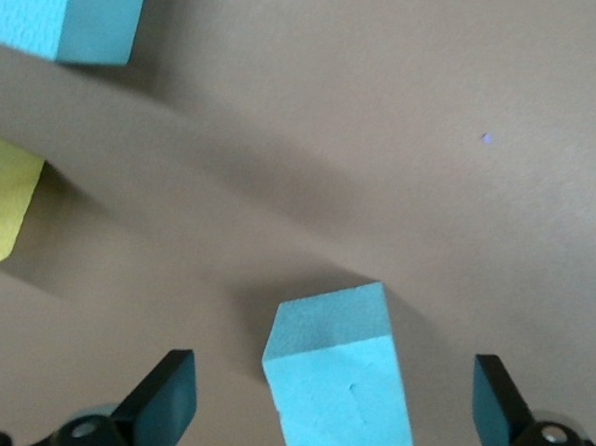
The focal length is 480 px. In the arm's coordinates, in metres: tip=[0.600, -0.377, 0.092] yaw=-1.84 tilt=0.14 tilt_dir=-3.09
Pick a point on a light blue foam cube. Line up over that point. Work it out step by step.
Light blue foam cube: pixel (329, 358)
Spot straight below the gripper: (337, 273)
Error right in the picture ≈ -0.003 m
Error up in the picture ≈ -0.018 m
Picture right, in the arm's axes = (cos(yaw), sin(yaw)) = (cos(-1.84), sin(-1.84)) = (-0.266, -0.964)
Picture up, in the arm's axes = (-sin(yaw), cos(yaw)) = (0.964, -0.266)
Move = error right × picture right + error up × picture up = -0.003 × (-0.266, -0.964) + (-0.018) × (0.964, -0.266) = (-0.017, 0.008) m
Goal = tip + move = (0.600, -0.377) + (-0.017, 0.008) = (0.583, -0.369) m
Length of the move = √((-0.017)² + 0.008²) = 0.019 m
Lined up already (within 0.02 m)? 0.019 < 0.02, so yes
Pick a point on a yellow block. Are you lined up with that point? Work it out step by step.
Yellow block: pixel (3, 170)
Spot straight below the gripper: (337, 273)
Error right in the picture ≈ -0.149 m
Error up in the picture ≈ 0.065 m
Picture right, in the arm's axes = (cos(yaw), sin(yaw)) = (cos(-1.84), sin(-1.84)) = (-0.266, -0.964)
Picture up, in the arm's axes = (-sin(yaw), cos(yaw)) = (0.964, -0.266)
Move = error right × picture right + error up × picture up = -0.149 × (-0.266, -0.964) + 0.065 × (0.964, -0.266) = (0.102, 0.126) m
Goal = tip + move = (0.600, -0.377) + (0.102, 0.126) = (0.702, -0.251) m
Length of the move = √(0.102² + 0.126²) = 0.162 m
Lined up (within 0.02 m)? 0.162 ≥ 0.02, so no
